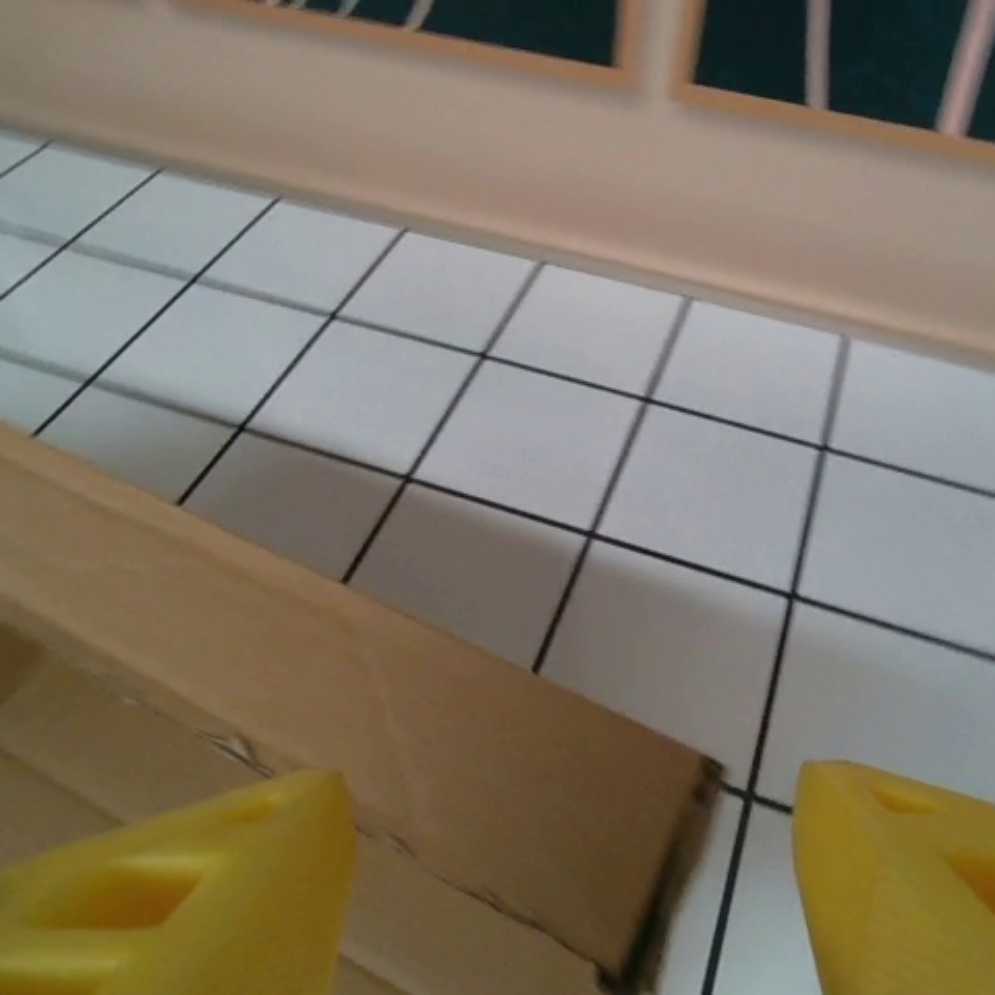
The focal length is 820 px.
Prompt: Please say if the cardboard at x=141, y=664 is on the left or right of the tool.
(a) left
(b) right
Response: a

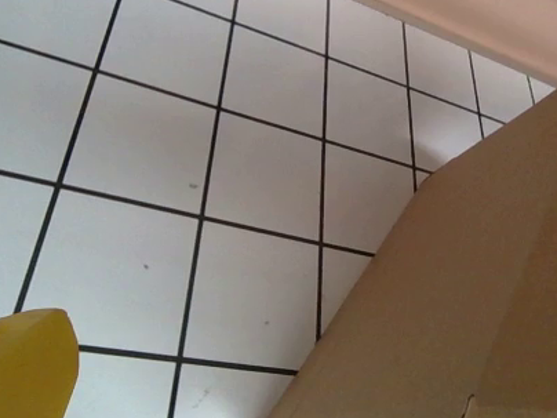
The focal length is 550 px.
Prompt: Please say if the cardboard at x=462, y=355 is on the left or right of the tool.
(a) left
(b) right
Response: b

